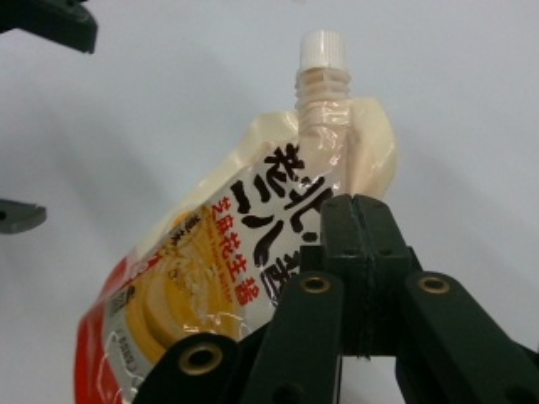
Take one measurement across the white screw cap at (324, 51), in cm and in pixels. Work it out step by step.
Physical span: about 1.4 cm
Edges: (302, 51), (344, 51)
Span in the image = 344 - 302 = 42 px
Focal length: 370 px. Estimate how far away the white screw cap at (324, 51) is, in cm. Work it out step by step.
Distance = focal length * physical span / span in the image = 370 * 1.4 / 42 = 12.3 cm
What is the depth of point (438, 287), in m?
0.07
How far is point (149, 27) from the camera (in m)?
0.29
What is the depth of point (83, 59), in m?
0.28
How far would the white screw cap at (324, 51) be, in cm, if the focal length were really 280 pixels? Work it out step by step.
Distance = focal length * physical span / span in the image = 280 * 1.4 / 42 = 9.3 cm
